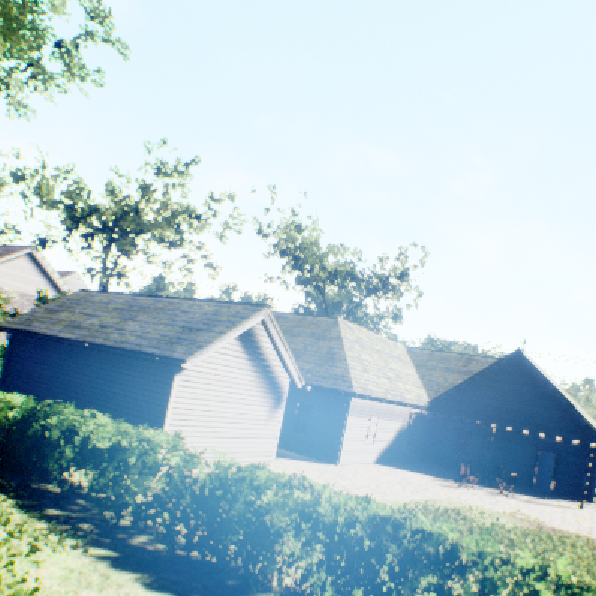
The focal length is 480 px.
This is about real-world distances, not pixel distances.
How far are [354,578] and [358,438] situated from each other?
17.1 m

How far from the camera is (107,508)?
30.6 feet

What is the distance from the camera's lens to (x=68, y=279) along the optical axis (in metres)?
70.8

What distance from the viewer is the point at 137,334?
16542 mm

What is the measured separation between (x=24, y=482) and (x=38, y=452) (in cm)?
75

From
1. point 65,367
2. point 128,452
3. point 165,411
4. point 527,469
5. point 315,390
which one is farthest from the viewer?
point 527,469

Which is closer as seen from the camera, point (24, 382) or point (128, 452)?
point (128, 452)

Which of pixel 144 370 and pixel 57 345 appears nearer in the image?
pixel 144 370

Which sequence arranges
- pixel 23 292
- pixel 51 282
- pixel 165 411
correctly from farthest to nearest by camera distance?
pixel 51 282 > pixel 23 292 > pixel 165 411

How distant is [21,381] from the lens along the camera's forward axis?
19431 millimetres

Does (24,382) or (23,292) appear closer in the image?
(24,382)

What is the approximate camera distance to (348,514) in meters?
6.66

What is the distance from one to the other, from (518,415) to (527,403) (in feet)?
2.87

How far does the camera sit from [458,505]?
16585 mm

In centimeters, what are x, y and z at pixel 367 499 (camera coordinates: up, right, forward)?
(-316, 109, 702)

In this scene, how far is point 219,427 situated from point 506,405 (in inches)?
738

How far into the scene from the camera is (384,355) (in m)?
30.6

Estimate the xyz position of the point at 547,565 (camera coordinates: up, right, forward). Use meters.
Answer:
(-3.43, 3.19, 5.38)

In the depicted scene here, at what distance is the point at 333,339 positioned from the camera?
27.2 meters

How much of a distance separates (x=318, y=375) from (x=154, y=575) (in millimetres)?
17085

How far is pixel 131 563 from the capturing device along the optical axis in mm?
7381

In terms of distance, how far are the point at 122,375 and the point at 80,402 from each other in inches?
90.6

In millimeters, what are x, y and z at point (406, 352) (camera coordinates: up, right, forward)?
(-4418, 8501, 36208)
